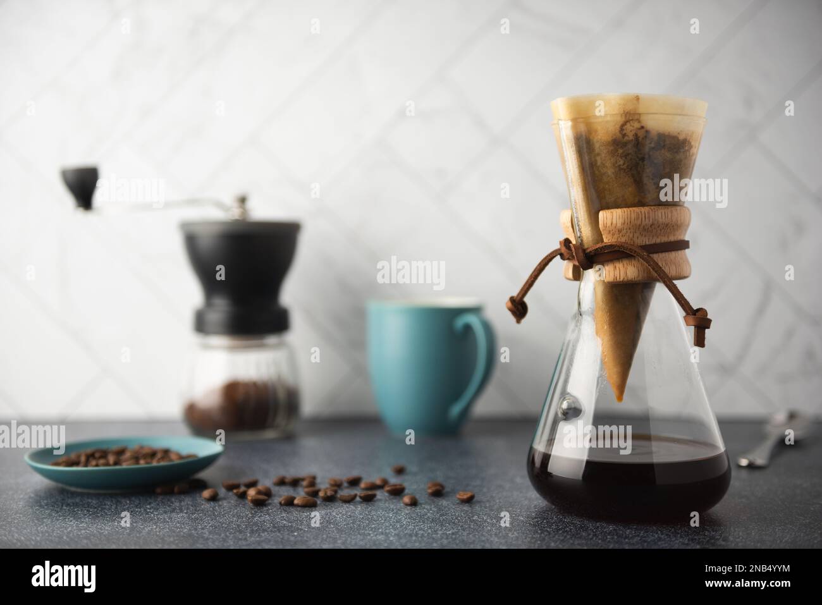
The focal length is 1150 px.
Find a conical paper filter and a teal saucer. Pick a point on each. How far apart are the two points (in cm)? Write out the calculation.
Conical paper filter: at (622, 178), depth: about 57.1 cm
Teal saucer: at (128, 473), depth: about 63.0 cm
Gap across the image: about 30.3 cm
Depth gap = 63.0 - 57.1 = 5.9 cm
Straight-line distance = sqrt(gap across the image^2 + depth gap^2) = sqrt(30.3^2 + 5.9^2) = 30.9 cm
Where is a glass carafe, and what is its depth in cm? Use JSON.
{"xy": [633, 429], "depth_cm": 57.5}
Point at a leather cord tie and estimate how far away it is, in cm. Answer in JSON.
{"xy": [616, 254], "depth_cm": 57.6}
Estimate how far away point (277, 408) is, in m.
0.820
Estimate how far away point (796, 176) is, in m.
0.873
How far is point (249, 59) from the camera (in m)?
0.893
